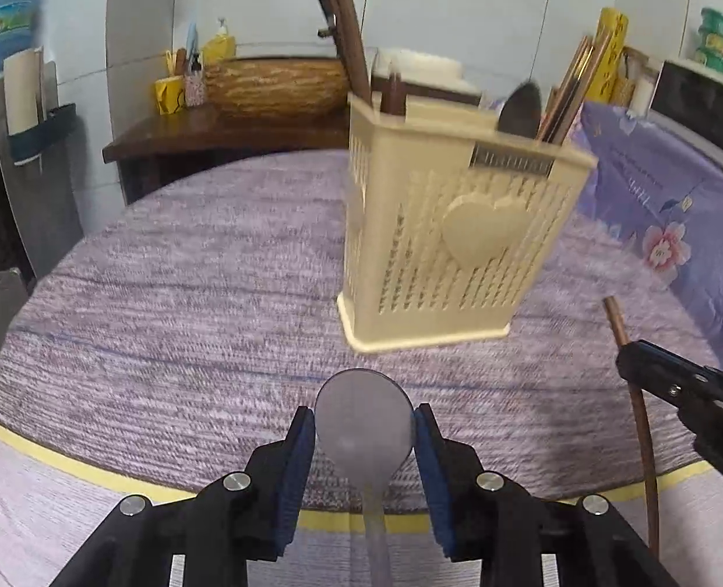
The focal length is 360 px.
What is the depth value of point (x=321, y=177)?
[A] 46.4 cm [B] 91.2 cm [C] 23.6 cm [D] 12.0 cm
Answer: A
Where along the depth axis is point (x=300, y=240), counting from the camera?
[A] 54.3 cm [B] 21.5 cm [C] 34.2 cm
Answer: C
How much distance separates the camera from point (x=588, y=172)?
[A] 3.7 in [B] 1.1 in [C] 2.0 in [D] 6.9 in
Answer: D
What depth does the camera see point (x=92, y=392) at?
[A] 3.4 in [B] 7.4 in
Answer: B
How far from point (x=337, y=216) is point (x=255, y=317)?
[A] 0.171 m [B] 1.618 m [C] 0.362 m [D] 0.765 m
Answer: A
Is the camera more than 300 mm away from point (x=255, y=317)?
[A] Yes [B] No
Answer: B
